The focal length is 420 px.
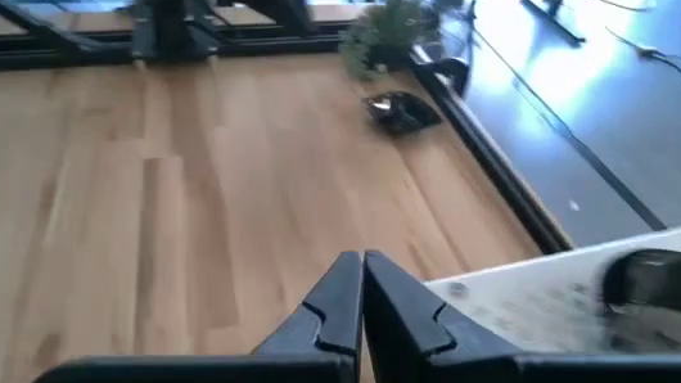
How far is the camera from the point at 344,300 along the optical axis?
74 mm

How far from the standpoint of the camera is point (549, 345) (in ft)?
0.693

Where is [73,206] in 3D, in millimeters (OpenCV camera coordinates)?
(-282, 16, 426)

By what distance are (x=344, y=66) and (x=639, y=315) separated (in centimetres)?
55.5

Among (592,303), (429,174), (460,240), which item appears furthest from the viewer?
(429,174)

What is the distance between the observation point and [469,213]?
0.483 m

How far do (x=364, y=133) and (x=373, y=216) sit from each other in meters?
0.148

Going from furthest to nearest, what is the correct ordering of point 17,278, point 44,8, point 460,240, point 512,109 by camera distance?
1. point 512,109
2. point 44,8
3. point 460,240
4. point 17,278

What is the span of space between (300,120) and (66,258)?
1.056ft

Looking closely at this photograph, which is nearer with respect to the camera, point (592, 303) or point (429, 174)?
point (592, 303)

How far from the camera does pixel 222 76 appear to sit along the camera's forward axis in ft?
2.047

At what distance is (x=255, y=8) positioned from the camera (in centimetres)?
36.9

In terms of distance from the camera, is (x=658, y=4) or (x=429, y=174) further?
(x=658, y=4)

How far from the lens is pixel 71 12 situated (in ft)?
2.287

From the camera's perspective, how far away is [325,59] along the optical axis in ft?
2.257

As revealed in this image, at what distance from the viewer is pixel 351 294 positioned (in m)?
0.076

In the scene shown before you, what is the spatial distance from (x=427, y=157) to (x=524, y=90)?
7.509 feet

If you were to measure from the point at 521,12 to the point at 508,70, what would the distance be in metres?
0.961

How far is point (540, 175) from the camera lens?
200.4 cm

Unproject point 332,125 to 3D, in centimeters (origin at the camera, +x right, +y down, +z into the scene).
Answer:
(-1.2, -9.0, 57.0)

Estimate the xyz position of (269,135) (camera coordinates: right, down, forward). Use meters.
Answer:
(-0.093, -0.073, 0.541)

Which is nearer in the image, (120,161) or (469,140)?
(120,161)

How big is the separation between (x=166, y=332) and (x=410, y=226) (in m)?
0.265
